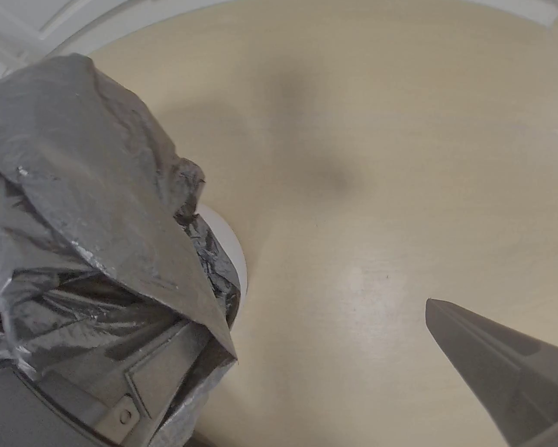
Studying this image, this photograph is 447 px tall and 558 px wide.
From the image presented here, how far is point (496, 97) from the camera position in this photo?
0.19 meters

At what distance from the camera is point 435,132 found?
222 millimetres

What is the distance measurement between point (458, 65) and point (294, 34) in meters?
0.25

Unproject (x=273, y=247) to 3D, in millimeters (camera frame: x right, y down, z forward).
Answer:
(-7, 29, 278)

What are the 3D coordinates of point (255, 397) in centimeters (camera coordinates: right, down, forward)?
(-4.2, 24.9, 28.6)

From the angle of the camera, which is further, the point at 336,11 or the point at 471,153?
the point at 336,11

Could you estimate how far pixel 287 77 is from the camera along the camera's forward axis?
27.1cm

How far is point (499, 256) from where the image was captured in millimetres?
201

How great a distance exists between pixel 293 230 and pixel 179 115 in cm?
24.8

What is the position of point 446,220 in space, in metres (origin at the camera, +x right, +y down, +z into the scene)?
(0.197, 0.002, 0.221)

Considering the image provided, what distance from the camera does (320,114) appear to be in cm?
26.0

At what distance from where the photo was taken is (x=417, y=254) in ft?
0.76

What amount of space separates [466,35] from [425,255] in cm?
35.3

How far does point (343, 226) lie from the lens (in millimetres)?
255

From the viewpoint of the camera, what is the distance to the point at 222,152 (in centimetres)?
29.5

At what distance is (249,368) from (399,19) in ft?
1.83

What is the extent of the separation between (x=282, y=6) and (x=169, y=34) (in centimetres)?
23.1

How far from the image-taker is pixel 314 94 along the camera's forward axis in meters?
0.26

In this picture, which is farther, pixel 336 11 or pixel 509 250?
pixel 336 11

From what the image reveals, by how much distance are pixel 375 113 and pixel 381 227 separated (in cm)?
14.3
